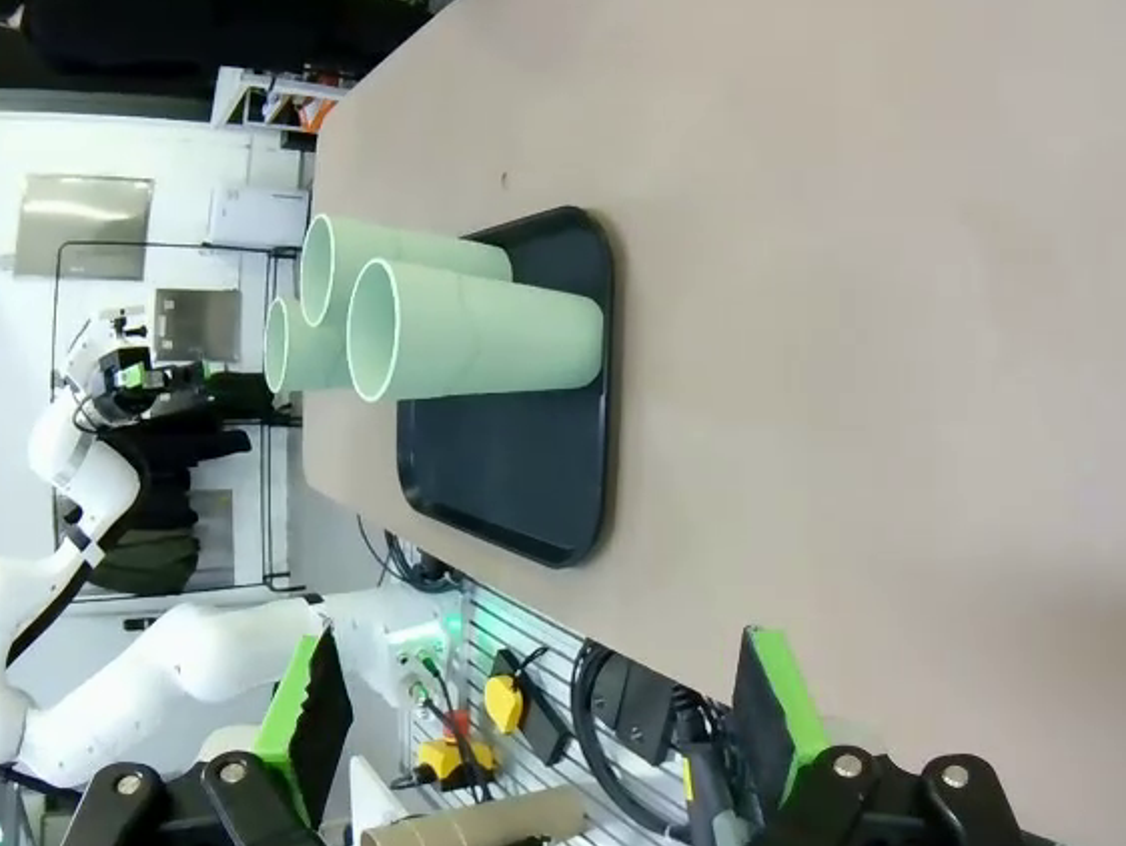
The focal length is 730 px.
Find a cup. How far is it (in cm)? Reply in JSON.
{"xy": [431, 333], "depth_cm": 40.7}
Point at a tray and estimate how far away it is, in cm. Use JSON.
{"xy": [507, 470], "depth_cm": 60.3}
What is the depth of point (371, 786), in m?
1.17
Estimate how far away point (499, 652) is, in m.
0.88
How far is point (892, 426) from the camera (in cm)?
31.7
